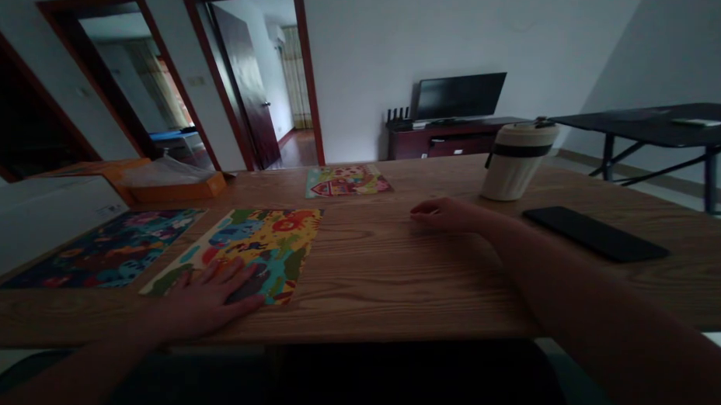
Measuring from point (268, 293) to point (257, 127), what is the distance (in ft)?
10.384

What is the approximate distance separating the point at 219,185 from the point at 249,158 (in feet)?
8.115

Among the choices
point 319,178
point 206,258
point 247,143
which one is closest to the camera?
point 206,258

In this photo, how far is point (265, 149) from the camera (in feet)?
10.640

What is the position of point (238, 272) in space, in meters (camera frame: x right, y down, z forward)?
(-0.188, 0.143, 0.344)

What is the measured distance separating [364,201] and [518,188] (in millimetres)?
314

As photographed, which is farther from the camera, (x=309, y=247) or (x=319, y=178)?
(x=319, y=178)

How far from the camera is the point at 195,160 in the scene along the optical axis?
4682mm

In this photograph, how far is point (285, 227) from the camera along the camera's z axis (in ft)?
1.584

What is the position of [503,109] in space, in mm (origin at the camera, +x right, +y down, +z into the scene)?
(1366, -1196, 2804)

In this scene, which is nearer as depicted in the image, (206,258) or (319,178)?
(206,258)

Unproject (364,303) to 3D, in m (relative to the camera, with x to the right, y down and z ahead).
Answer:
(0.004, 0.170, 0.304)

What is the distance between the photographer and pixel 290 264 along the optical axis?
0.372 m

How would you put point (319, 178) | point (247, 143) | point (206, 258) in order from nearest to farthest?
point (206, 258)
point (319, 178)
point (247, 143)

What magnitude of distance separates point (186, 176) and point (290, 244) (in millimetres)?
401

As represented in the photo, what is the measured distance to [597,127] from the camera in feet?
5.288

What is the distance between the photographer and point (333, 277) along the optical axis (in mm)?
346

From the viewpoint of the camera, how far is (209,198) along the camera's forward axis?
2.149 ft

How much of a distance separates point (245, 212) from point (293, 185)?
0.213 m

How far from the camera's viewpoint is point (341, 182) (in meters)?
0.734

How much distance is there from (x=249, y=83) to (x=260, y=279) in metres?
3.220

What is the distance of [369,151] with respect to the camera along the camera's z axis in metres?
2.837
